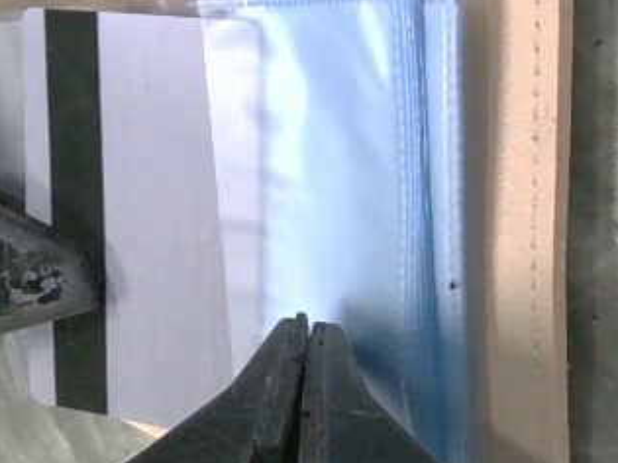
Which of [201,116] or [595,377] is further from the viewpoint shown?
[201,116]

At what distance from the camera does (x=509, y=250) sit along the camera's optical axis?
0.12m

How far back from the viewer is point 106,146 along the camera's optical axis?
6.67 inches

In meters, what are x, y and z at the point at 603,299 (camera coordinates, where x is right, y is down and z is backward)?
(0.042, 0.010, -0.119)

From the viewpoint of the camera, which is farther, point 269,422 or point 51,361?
point 51,361

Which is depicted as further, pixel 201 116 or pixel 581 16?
pixel 201 116

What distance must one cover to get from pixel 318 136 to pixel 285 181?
0.01 m

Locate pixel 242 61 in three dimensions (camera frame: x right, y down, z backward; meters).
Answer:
(-0.011, -0.029, -0.145)

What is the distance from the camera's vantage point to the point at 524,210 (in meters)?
0.12

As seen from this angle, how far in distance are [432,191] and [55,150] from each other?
0.293ft

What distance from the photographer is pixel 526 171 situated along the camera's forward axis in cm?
11.7

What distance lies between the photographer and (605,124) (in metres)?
0.11

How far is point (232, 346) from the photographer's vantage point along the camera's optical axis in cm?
16.4

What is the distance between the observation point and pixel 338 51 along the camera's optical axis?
128mm

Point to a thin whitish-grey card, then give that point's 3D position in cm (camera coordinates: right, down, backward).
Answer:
(161, 197), at (-2.8, -0.7, -16.6)

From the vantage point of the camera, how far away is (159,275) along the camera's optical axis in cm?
17.1

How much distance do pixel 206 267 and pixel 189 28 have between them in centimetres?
4.4

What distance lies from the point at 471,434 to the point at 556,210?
1.45 inches
